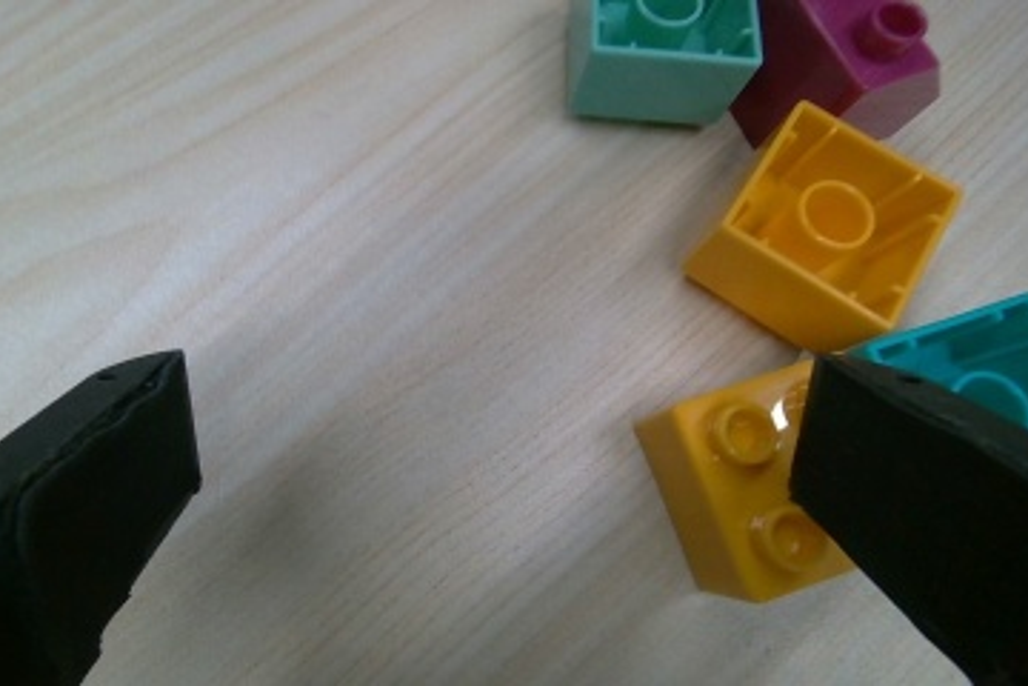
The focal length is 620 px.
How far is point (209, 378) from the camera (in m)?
0.118
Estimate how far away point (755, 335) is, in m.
0.123
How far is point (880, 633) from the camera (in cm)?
10.8
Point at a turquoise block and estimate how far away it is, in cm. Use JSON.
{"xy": [661, 52], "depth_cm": 11.3}
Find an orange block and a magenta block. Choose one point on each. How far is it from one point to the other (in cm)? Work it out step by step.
Orange block: at (812, 258), depth: about 10.9 cm
Magenta block: at (852, 61), depth: about 10.7 cm
Gap across the image: about 3.5 cm
Depth gap = 10.9 - 10.7 = 0.2 cm
Straight-line distance = sqrt(gap across the image^2 + depth gap^2) = sqrt(3.5^2 + 0.2^2) = 3.5 cm
